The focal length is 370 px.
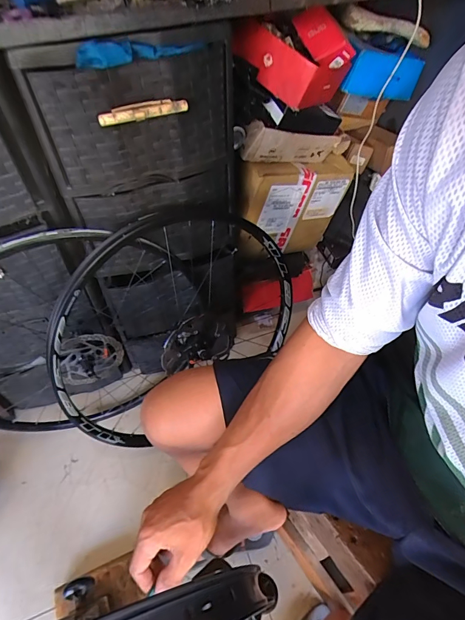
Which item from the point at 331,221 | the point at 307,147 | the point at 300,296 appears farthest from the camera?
the point at 300,296

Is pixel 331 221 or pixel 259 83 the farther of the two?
pixel 331 221

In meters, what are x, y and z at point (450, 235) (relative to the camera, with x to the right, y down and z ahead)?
(0.151, -0.052, 0.256)

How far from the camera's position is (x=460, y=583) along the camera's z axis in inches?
14.78

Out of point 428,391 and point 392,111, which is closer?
point 428,391

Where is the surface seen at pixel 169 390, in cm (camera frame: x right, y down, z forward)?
(-8.7, 11.1, 50.6)

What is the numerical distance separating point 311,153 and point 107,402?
2.768 ft

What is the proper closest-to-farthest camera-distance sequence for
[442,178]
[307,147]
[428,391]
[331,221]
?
[442,178] → [428,391] → [307,147] → [331,221]

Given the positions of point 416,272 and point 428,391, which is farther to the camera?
point 428,391

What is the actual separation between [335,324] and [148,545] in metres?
0.324

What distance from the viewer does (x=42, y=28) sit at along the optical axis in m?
0.477

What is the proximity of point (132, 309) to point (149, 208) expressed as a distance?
23.5 centimetres

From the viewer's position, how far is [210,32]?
551mm

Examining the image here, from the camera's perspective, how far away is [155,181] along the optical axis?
0.696 m

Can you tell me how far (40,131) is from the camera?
0.595 m

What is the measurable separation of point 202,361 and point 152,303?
0.181 meters

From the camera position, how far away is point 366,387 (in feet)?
1.563

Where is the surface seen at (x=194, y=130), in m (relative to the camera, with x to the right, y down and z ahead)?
(-0.066, -0.313, 0.648)

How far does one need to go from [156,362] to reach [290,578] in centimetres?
59.4

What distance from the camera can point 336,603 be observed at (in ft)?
2.323

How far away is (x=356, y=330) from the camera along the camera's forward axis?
375 mm

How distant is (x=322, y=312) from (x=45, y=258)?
1.772 feet

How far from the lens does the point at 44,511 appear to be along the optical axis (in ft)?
2.983
